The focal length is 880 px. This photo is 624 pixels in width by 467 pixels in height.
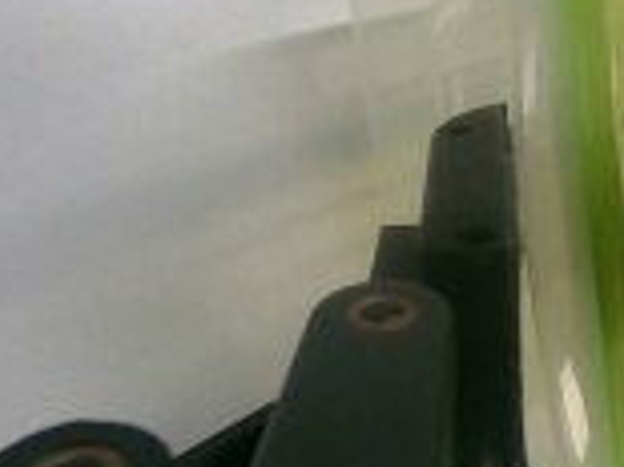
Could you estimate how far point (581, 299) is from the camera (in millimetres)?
100

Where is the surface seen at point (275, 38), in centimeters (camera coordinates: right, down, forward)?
(-0.5, -3.2, 14.8)

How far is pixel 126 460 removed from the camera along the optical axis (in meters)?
0.065

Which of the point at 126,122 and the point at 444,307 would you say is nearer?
the point at 444,307

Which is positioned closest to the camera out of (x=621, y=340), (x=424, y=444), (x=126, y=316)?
(x=424, y=444)

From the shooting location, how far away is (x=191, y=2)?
0.142 m

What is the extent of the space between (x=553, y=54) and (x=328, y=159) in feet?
0.190

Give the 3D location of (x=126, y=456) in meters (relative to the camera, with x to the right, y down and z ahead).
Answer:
(-0.012, 0.015, 0.065)

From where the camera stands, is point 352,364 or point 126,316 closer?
point 352,364

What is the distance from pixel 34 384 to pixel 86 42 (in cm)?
4.7

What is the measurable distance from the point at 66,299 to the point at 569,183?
66mm

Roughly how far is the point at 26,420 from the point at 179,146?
43mm

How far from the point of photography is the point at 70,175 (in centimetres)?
12.6

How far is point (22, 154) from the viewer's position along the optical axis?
12.3 centimetres

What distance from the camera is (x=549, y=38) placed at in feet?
0.316

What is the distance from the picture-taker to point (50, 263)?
12.2cm

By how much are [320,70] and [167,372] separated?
0.185 ft

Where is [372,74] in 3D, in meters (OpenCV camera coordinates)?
(0.011, -0.028, 0.153)

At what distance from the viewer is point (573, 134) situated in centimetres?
9.7

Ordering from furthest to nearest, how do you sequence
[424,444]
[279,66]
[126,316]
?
1. [279,66]
2. [126,316]
3. [424,444]

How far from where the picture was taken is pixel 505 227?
8.3cm

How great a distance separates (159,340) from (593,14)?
72 millimetres

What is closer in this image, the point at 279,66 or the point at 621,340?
the point at 621,340
